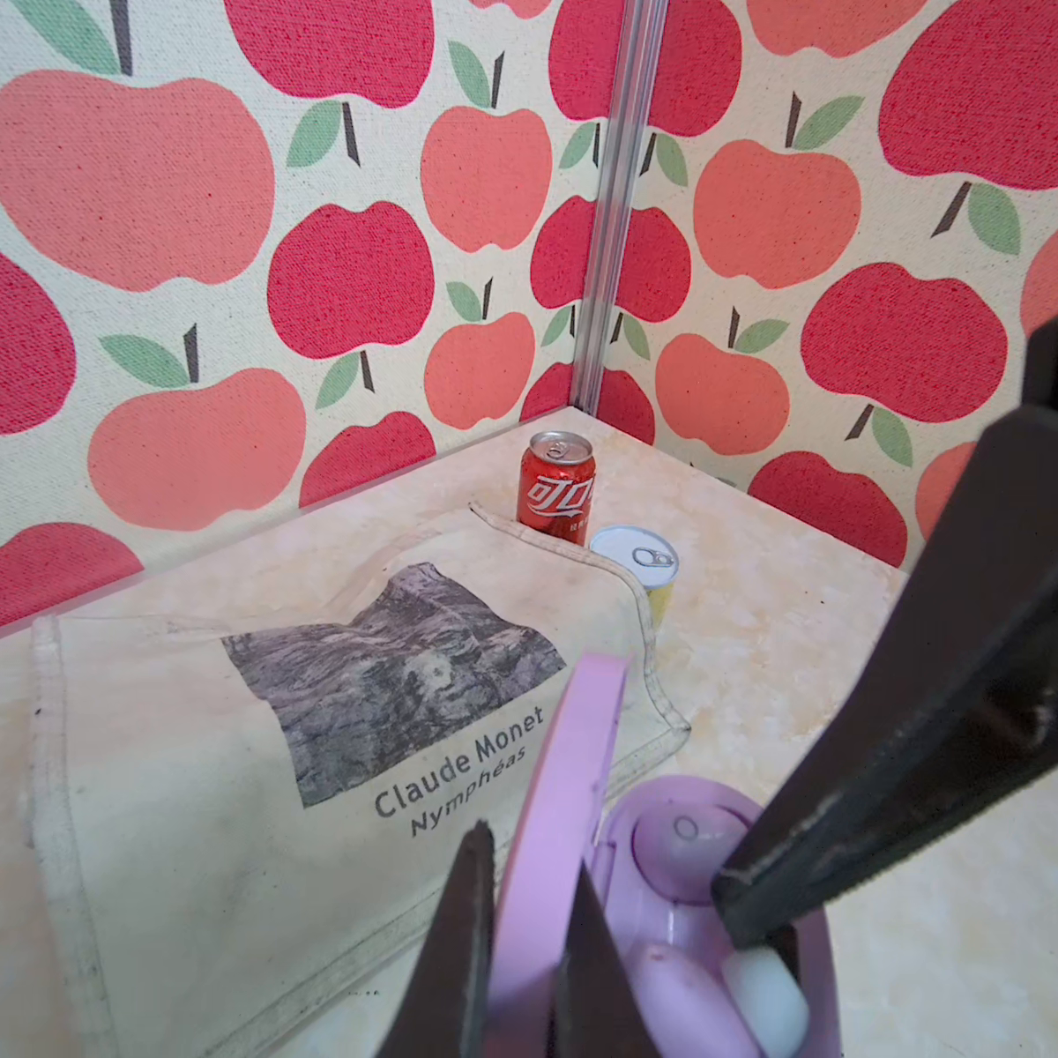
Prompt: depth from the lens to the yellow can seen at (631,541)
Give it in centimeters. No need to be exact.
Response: 50 centimeters

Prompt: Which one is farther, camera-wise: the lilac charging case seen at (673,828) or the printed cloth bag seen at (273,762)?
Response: the printed cloth bag

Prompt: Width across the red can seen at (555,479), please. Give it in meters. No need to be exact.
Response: 0.06 meters

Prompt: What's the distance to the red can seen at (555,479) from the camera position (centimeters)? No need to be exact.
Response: 49 centimeters

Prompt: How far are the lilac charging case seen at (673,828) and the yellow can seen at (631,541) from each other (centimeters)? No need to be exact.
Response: 40 centimeters

